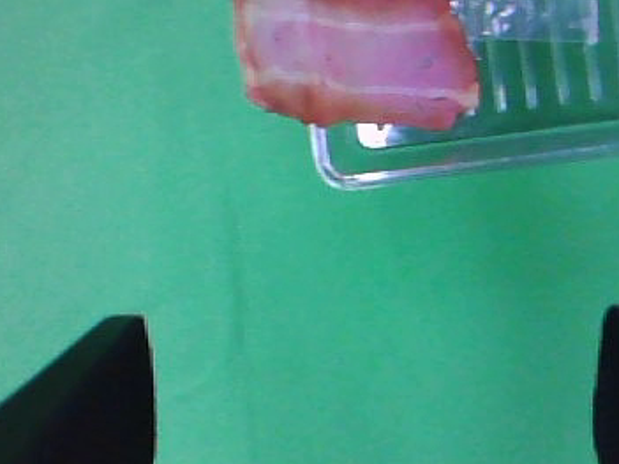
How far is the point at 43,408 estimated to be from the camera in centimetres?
9.5

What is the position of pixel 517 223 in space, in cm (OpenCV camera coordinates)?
(7.4, -0.3, 30.8)

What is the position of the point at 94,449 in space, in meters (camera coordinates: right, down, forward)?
(-0.024, 0.024, 0.102)

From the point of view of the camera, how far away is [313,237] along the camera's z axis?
1.054 ft

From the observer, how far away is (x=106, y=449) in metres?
0.106

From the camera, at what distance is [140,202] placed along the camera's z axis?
1.083ft

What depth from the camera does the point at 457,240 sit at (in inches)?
12.31

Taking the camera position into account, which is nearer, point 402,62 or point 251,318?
point 402,62

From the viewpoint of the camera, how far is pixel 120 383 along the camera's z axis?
0.109 meters

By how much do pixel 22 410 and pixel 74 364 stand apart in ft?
0.035

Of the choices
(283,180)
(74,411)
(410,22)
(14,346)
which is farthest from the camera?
(14,346)

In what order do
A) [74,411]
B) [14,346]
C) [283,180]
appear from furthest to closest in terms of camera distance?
[14,346] → [283,180] → [74,411]

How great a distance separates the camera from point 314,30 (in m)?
0.267

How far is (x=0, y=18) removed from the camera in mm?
328

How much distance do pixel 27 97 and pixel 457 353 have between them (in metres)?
0.185

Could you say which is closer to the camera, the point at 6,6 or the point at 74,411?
the point at 74,411

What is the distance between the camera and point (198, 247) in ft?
1.080

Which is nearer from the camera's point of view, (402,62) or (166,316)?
(402,62)

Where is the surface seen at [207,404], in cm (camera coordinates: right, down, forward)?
(-3.8, 6.4, 33.8)

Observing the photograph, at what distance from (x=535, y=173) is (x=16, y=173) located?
192mm

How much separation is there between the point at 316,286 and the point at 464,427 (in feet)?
0.244

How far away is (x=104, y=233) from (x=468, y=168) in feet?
0.451

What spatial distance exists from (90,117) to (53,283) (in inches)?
2.54
